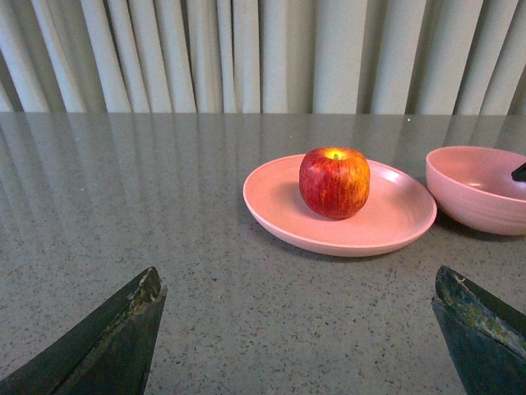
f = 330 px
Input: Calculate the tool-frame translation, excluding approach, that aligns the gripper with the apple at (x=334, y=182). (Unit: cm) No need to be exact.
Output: It's 6 cm right and 6 cm down.
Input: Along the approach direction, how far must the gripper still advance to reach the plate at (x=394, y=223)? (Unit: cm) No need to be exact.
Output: About 19 cm, forward only.
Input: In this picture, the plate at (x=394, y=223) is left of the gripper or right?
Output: That's right.
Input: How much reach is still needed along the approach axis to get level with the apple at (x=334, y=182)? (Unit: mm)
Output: Close to 187 mm.
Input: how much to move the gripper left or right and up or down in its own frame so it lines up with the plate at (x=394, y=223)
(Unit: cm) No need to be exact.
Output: Shift 12 cm right and 11 cm down.
